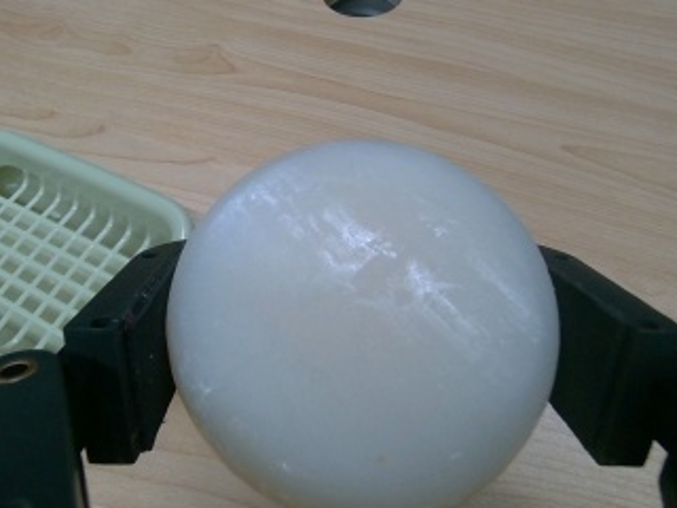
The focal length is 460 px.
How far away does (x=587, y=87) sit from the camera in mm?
242

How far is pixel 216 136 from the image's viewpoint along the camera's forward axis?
0.745ft

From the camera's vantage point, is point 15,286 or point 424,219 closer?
point 424,219

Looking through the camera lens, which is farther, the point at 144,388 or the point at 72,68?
the point at 72,68

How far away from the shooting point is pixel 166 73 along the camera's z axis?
0.823 ft

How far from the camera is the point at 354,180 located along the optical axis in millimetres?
75

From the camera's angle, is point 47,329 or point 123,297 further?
point 47,329

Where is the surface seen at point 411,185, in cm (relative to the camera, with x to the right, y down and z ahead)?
(1.2, -1.1, 7.5)

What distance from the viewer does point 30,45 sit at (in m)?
0.266

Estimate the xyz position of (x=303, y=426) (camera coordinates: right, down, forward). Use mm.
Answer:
(-5, 24, 65)

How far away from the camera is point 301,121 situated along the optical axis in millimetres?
231

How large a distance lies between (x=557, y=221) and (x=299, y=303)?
0.552 feet

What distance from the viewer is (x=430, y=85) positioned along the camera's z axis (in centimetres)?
24.4

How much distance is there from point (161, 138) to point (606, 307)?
21.2 centimetres

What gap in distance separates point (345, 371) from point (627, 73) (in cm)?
25.9

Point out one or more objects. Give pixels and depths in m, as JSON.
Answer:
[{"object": "smooth white ball", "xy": [360, 318], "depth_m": 0.068}]

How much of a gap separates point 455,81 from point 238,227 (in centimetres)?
20.7

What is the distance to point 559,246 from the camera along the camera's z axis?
19.6 centimetres
